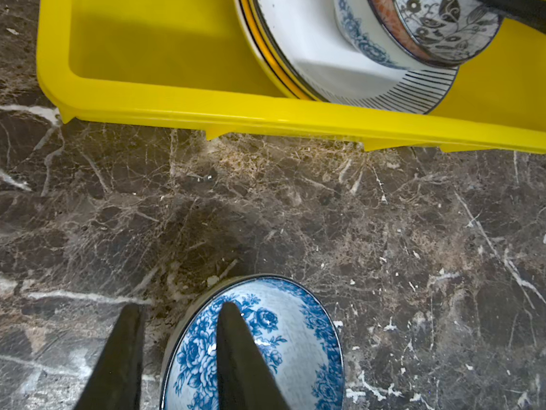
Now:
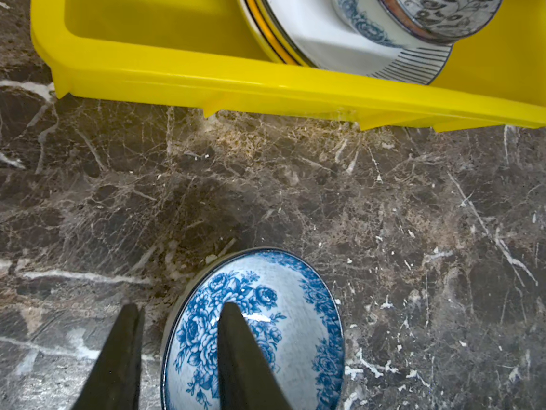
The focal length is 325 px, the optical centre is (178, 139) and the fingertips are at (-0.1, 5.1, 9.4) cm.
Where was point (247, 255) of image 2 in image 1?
[248, 281]
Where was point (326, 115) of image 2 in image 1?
[329, 136]
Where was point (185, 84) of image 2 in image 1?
[185, 119]
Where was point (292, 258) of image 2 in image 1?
[292, 285]
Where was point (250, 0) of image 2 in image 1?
[252, 26]
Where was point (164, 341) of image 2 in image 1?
[165, 362]
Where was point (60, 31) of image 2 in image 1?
[64, 72]
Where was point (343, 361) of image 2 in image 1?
[344, 386]
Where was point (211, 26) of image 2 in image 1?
[215, 48]
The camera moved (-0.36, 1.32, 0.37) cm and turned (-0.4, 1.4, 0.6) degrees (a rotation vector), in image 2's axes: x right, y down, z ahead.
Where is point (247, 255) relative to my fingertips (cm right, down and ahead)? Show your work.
Same point in image 1: (248, 281)
Lens distortion: small, but non-square pixels can throw off triangulation
Estimated depth ~ 18.4 cm
Right of the camera ~ 3.9 cm
Down from the camera ~ 6.1 cm
From the fingertips = (right, down, depth) - fingertips = (3.9, 6.1, 18.4) - (-0.1, 5.1, 9.4) = (4.0, 1.0, 9.0) cm
Between the fingers? no
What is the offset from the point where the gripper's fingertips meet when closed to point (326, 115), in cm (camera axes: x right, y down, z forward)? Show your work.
Same point in image 1: (329, 136)
Lens distortion: small
With the camera's turn undone = (329, 136) rotated by (0.4, -1.4, -0.6) degrees = (319, 132)
Shift in y = 132 - 115 = 17 px
Pixels from centre = 132 - 139 = -7 px
Depth = (focal length * move down - pixels from centre * move ahead) / shift = (325 * 1.32 - (-7) * 0.37) / 17 = (429 - (-2.59)) / 17 = 431.59 / 17 = 25.4 cm
Right of the camera = (x - centre x) * depth / focal length = (326 - 178) * 25.4 / 325 = 11.6 cm
Down from the camera = (y - centre y) * depth / focal length = (115 - 139) * 25.4 / 325 = -1.9 cm
From the fingertips = (right, down, depth) - fingertips = (11.6, -1.9, 25.4) - (-0.1, 5.1, 9.4) = (11.7, -7.0, 16.0) cm
Between the fingers? no
